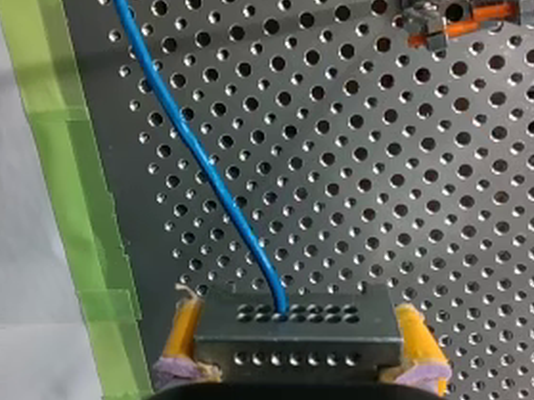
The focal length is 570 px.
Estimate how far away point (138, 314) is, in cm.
41.2
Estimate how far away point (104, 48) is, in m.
0.337
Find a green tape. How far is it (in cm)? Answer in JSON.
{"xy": [20, 14], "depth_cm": 33.4}
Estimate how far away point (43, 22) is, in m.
0.334
